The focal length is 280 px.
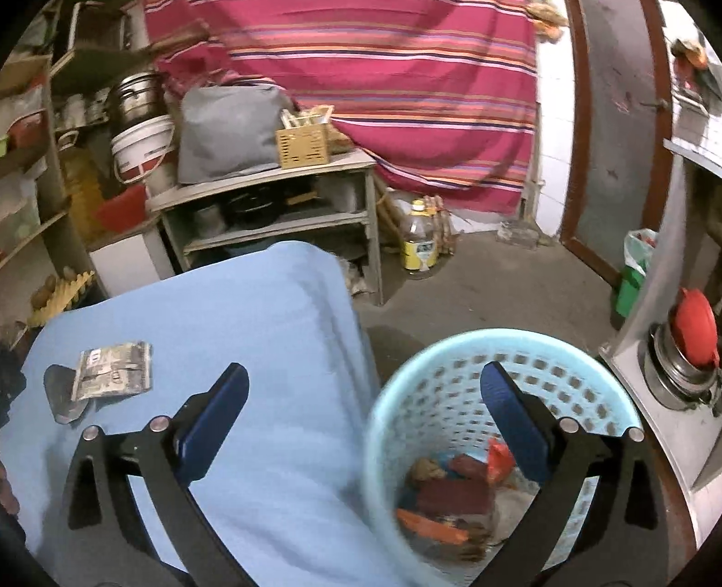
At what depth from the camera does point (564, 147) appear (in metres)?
1.105

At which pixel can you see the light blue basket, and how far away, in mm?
(454, 362), 256 mm

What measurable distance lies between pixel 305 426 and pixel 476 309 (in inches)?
37.97

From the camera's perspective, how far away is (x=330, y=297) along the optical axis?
1.271ft

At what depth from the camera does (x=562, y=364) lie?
0.229 meters

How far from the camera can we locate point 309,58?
0.843 meters

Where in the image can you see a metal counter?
[696,442]

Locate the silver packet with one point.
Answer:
(114, 371)

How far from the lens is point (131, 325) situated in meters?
0.333

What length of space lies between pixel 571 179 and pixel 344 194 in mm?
1260

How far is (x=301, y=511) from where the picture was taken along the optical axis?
156mm

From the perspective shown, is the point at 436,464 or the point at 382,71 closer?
the point at 436,464

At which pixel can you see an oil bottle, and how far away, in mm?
(419, 242), 1148 mm

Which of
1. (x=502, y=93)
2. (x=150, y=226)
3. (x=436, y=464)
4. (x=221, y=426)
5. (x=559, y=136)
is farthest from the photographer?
(x=559, y=136)

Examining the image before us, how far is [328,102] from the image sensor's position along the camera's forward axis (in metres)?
0.982

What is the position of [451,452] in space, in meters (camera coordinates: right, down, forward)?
(0.126, 0.224, 0.338)

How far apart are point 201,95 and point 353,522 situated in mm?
1161

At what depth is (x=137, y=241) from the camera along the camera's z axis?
0.715 m

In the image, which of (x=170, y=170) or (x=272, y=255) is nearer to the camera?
(x=272, y=255)

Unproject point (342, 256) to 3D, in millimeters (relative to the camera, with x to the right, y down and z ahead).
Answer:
(-78, -153, 1166)

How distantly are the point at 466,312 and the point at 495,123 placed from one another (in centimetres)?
93.9
